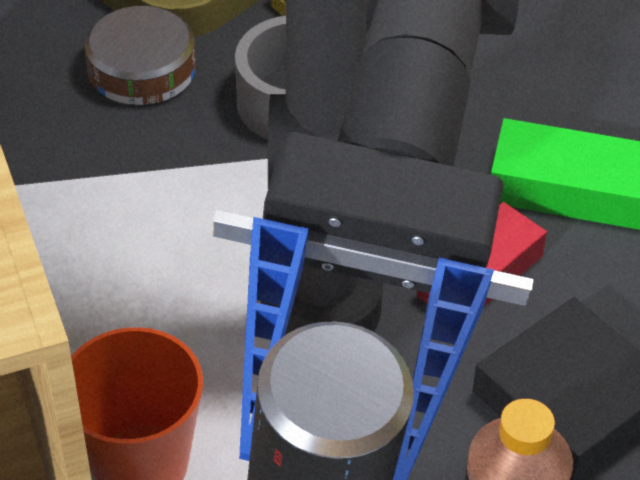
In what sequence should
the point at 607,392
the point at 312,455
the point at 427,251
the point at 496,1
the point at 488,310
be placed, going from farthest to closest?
the point at 488,310
the point at 607,392
the point at 496,1
the point at 427,251
the point at 312,455

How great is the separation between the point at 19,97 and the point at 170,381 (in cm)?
34.4

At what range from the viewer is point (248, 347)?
0.628m

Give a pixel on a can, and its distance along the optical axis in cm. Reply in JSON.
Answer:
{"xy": [140, 55], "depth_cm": 126.1}

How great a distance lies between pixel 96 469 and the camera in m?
1.013

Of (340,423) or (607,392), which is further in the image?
(607,392)

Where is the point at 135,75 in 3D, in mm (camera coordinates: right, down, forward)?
(-140, -125, 1248)

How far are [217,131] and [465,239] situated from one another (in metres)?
0.627

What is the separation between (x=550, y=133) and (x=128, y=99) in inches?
12.72

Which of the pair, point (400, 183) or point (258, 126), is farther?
point (258, 126)

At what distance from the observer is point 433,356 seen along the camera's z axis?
0.636 metres

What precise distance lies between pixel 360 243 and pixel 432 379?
0.455 meters

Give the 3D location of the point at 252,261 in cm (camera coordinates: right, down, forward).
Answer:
(-2.7, 0.8, 64.6)

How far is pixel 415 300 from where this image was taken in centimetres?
114.9

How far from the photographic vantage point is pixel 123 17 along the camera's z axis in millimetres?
1290

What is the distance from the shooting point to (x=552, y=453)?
3.082 feet

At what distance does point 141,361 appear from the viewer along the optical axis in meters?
1.034

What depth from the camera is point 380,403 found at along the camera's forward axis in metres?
0.550
